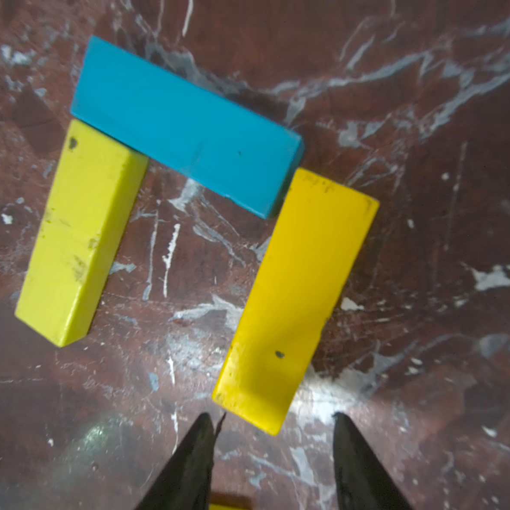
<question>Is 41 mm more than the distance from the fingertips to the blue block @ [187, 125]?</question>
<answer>No.</answer>
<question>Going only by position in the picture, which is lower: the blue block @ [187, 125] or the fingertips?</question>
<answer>The fingertips are lower in the picture.</answer>
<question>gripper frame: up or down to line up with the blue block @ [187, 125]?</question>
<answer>It's up.</answer>
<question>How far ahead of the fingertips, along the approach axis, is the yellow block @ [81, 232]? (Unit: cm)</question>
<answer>5.1 cm in the pointing direction.</answer>
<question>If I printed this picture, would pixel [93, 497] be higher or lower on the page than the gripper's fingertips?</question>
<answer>Pixel [93, 497] is lower in the picture.</answer>
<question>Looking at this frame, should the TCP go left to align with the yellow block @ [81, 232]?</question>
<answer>Yes.</answer>
